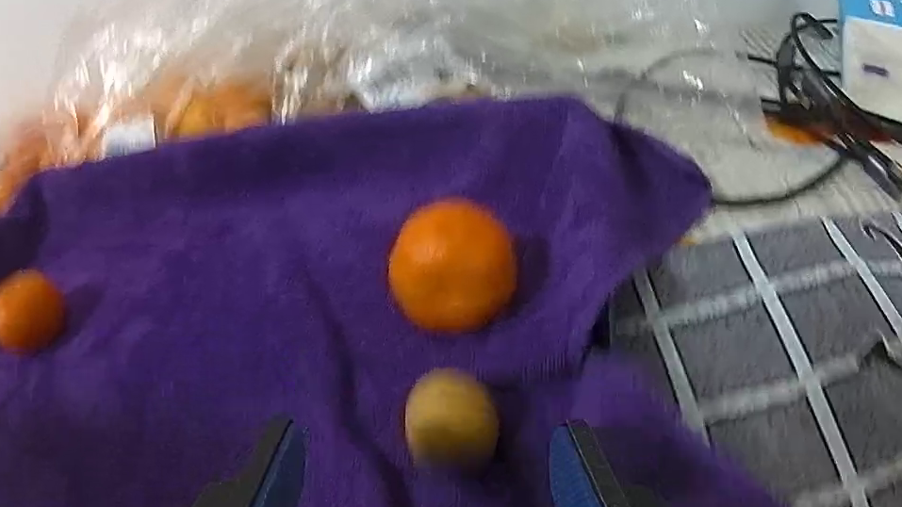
Along the image's vertical axis, the yellow-green fruit seen at <450, 410> is displaced from the purple towel seen at <219, 269> in this direction: down.
Left/right direction to push the yellow-green fruit seen at <450, 410> to the purple towel seen at <219, 269>: left.
toward the yellow-green fruit seen at <450, 410>, the camera-relative depth direction for the purple towel seen at <219, 269>: closer
